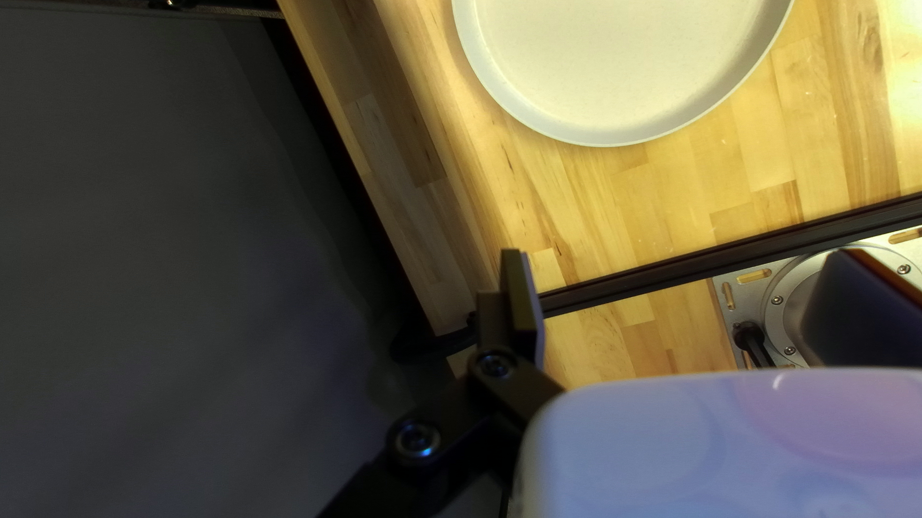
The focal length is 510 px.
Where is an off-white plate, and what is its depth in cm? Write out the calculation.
Location: (606, 71)
Edges: (475, 73), (750, 73)
Size in pixels = 750 − 475 = 275 px
Real size ≈ 21.4 cm
Distance = focal length × real size ÷ size in pixels = 510 × 21.4 ÷ 275 = 39.7 cm
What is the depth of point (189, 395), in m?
0.383
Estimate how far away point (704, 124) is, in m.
0.420
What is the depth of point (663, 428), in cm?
7.0
